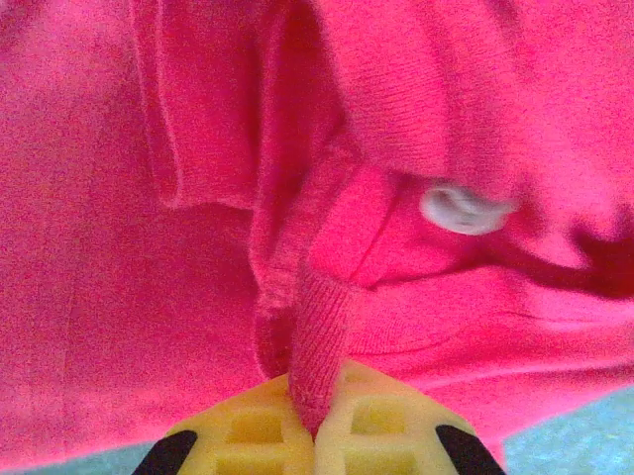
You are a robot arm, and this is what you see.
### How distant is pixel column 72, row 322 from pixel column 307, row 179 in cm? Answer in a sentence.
Pixel column 72, row 322 lies at a distance from pixel column 307, row 179 of about 7.1 cm.

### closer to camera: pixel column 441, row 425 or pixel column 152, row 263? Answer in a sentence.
Comparing pixel column 441, row 425 and pixel column 152, row 263, the smaller distance from the camera belongs to pixel column 441, row 425.

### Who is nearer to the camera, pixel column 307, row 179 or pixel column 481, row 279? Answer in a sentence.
Measured from the camera, the closer of pixel column 307, row 179 and pixel column 481, row 279 is pixel column 307, row 179.

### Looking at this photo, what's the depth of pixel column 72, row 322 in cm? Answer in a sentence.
The camera sees pixel column 72, row 322 at a depth of 10.0 cm.

